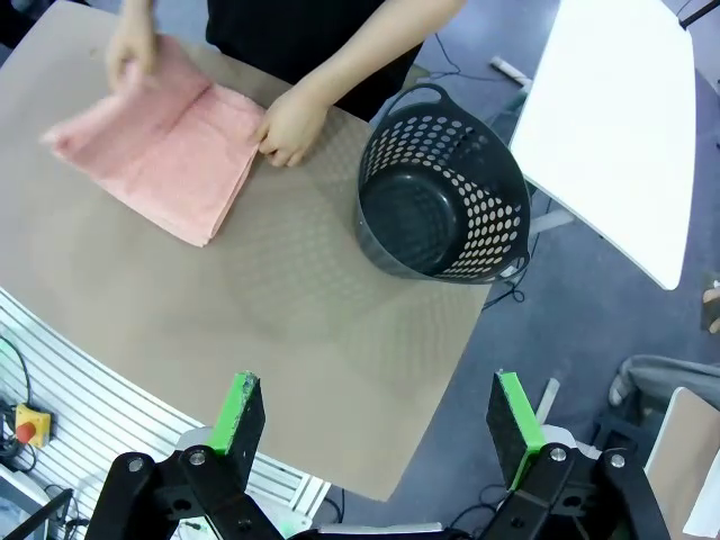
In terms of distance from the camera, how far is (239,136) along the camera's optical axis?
0.636 m

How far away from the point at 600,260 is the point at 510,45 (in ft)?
4.115

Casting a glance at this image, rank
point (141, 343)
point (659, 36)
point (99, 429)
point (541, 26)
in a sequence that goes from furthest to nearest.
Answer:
1. point (541, 26)
2. point (659, 36)
3. point (99, 429)
4. point (141, 343)

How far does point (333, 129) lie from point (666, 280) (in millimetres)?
883

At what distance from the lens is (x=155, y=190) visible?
1.907 feet

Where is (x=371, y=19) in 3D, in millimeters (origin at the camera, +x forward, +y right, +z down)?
(500, 15, -367)

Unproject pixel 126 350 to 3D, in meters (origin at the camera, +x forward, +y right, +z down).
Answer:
(0.599, -0.395, 0.123)

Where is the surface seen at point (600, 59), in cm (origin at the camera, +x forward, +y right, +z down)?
(87.6, 66.2, -60.5)

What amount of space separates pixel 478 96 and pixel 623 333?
1.444 m

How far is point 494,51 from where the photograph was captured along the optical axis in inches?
73.17

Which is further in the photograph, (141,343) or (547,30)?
(547,30)

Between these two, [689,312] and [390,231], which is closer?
[390,231]

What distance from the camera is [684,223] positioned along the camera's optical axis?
34.28 inches

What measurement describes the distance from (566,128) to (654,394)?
1419 mm

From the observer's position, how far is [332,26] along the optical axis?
0.558 meters

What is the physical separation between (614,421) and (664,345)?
703 mm

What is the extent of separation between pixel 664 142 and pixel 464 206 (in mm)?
761

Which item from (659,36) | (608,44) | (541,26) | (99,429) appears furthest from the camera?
(541,26)

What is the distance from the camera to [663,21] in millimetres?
994

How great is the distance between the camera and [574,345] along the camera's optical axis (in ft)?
5.829

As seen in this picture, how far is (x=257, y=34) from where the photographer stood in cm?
60.2

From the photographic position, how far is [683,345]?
75.96 inches

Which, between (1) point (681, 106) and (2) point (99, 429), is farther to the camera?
(1) point (681, 106)
